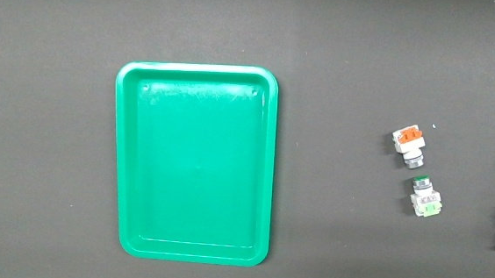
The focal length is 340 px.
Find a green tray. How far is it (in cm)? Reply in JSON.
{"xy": [197, 163], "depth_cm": 59.3}
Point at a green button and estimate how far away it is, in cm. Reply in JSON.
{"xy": [426, 200], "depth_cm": 54.9}
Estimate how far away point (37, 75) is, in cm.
58.8
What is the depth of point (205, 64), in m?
0.560
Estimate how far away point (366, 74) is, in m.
0.543
